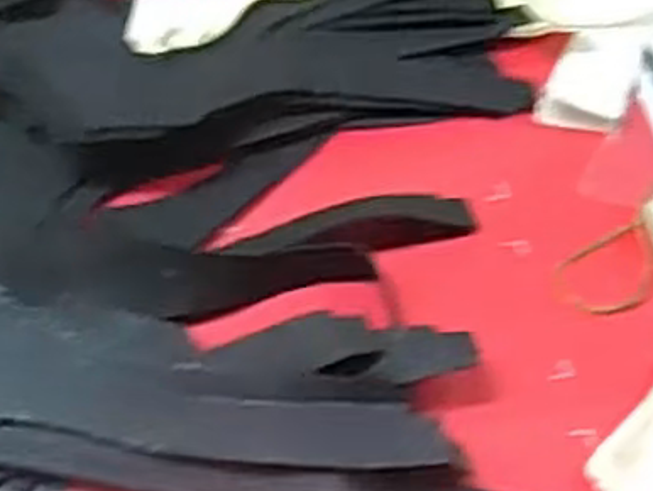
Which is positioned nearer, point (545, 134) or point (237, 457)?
point (237, 457)

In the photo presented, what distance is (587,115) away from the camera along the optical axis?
0.42 meters

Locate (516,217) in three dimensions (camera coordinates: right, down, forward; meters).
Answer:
(0.066, -0.010, 0.405)

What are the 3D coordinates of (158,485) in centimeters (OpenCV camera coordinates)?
(-4.9, 7.0, 34.1)

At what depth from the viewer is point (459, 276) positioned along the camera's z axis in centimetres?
39.2

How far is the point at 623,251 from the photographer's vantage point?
395 millimetres

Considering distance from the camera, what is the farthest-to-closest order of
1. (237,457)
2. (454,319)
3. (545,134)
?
(545,134)
(454,319)
(237,457)

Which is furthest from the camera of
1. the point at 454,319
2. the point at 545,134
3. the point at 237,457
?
the point at 545,134

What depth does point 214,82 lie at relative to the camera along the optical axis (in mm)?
394

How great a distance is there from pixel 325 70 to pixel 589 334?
0.13 meters

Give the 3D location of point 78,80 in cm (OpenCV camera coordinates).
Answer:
(-8.2, -5.5, 38.0)

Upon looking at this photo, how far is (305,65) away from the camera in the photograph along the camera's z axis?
413 mm

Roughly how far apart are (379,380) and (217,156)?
0.10m

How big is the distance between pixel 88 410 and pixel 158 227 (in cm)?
7.3

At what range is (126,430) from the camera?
340mm

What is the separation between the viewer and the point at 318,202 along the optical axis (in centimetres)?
40.0

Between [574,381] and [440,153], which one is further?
[440,153]

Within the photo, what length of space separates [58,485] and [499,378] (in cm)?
13.9

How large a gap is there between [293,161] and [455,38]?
0.09 m

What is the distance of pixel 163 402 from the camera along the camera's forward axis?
344 millimetres

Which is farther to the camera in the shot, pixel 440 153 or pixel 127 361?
pixel 440 153

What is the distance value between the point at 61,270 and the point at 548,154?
17.6 centimetres

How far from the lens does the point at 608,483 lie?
349mm
